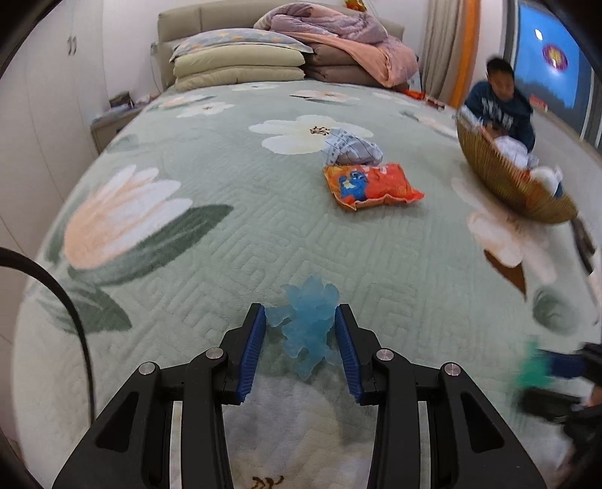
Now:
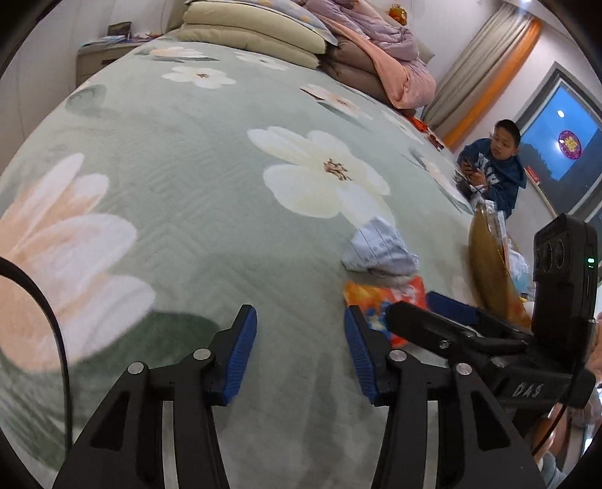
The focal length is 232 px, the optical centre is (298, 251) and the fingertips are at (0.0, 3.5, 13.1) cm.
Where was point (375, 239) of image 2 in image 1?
[334, 141]
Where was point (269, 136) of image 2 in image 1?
[265, 126]
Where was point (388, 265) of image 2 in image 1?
[350, 151]
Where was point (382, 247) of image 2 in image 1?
[340, 141]
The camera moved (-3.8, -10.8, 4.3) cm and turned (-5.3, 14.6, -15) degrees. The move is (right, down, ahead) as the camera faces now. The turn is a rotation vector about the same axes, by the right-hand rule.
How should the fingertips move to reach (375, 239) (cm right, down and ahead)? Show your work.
Same point in image 1: (334, 141)
Lens distortion: too large to triangulate
Depth ~ 15.0 cm
Right of the camera ~ 5.2 cm
Down from the camera ~ -0.8 cm
Offset = (right, down, depth) - fingertips = (5.2, -0.8, 15.0) - (0.0, 3.5, 13.1) = (5.2, -4.3, 1.9) cm
Between the fingers? no
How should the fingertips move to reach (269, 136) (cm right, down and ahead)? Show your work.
Same point in image 1: (265, 126)
Lens distortion: too large to triangulate
Depth ~ 24.3 cm
Right of the camera ~ -3.4 cm
Down from the camera ~ -13.3 cm
Offset = (right, down, depth) - fingertips = (-3.4, -13.3, 24.3) - (0.0, 3.5, 13.1) = (-3.4, -16.8, 11.2) cm
Between the fingers? no
